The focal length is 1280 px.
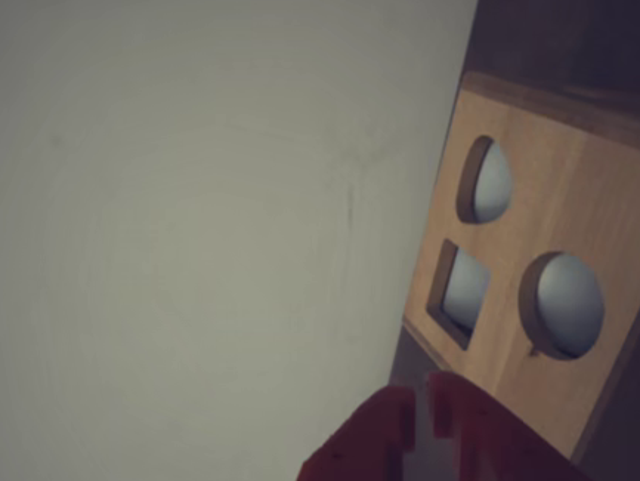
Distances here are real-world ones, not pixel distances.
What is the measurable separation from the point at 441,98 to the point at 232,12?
0.194ft

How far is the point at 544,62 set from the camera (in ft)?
0.990

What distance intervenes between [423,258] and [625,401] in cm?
6.3

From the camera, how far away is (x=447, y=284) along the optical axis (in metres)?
0.303

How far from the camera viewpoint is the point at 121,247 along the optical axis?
0.344 meters

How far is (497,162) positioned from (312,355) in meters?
0.073

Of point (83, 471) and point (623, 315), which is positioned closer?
point (623, 315)

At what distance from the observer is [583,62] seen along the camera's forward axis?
0.977 feet

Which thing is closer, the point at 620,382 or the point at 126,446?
the point at 620,382

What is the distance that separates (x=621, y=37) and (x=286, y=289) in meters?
0.105

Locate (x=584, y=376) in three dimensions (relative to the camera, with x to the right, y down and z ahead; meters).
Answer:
(0.057, 0.030, 0.274)

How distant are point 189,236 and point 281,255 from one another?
0.085 feet

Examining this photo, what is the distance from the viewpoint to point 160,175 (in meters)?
0.338

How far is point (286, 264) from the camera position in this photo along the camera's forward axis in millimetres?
331

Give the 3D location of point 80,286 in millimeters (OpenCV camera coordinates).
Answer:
(-66, 13, 349)

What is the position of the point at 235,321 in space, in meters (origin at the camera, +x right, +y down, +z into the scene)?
(-0.023, 0.022, 0.337)

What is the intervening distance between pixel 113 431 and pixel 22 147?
82 millimetres

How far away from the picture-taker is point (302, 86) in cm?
32.4

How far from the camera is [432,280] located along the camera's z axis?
0.303 m

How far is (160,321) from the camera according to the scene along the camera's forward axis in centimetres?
34.3
